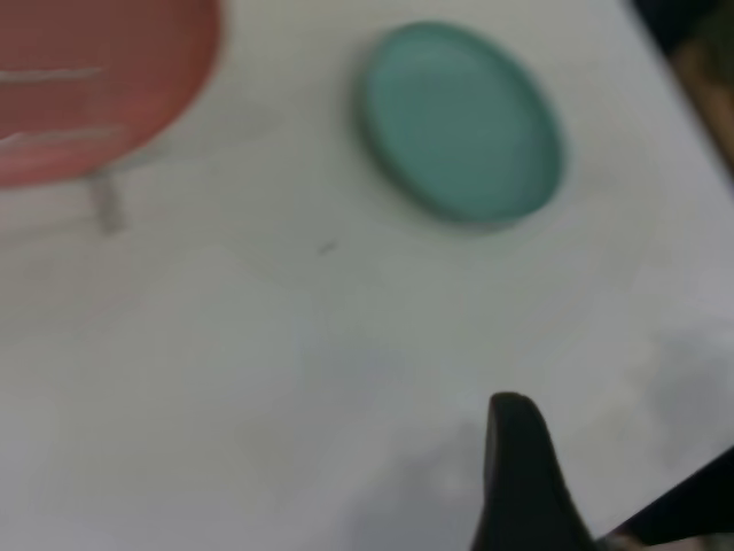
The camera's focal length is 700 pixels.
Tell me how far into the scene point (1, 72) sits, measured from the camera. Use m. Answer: It's roughly 0.402 m from the lens.
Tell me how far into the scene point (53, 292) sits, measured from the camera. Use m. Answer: It's roughly 0.403 m from the lens.
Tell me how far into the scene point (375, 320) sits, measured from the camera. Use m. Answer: It's roughly 0.492 m from the lens.
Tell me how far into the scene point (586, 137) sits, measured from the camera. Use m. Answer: It's roughly 0.694 m from the lens.
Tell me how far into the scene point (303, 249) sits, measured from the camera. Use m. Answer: It's roughly 0.490 m from the lens.
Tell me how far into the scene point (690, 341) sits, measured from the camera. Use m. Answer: It's roughly 0.636 m from the lens.
